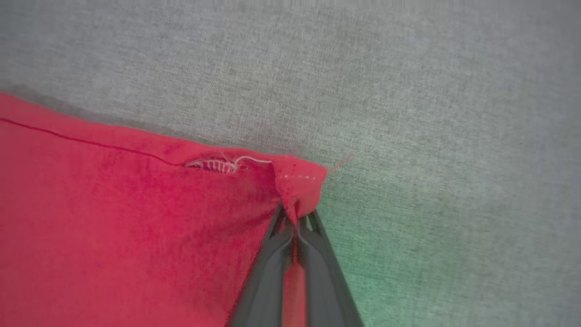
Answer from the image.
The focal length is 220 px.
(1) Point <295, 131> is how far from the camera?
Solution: 113 mm
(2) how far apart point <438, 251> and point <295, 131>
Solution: 92 mm
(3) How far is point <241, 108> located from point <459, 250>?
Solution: 129 mm
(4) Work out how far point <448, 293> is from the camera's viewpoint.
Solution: 106 mm
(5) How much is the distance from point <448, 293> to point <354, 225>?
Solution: 57 mm
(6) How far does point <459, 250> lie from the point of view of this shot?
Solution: 108 mm
